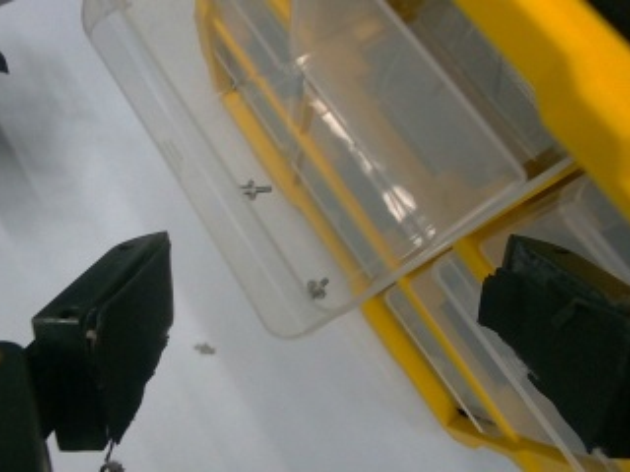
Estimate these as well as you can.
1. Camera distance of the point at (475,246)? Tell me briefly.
Around 18.9cm.
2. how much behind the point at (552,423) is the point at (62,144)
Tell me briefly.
That's about 21.1cm.
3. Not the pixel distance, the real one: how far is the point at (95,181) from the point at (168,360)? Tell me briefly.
Best guess: 18.8cm.
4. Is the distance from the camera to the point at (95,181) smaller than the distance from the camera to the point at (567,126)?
No.
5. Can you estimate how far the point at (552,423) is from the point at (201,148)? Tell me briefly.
Just about 19.8cm.
